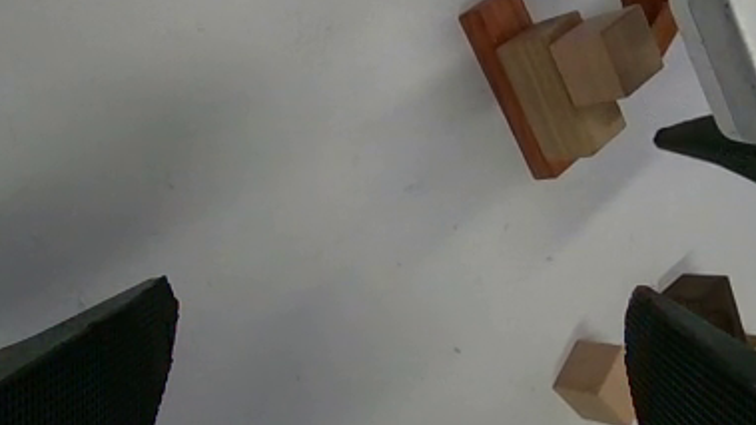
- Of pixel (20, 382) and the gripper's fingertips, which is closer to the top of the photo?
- The gripper's fingertips.
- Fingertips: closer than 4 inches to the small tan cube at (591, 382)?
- No.
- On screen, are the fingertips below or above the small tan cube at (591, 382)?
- Above.
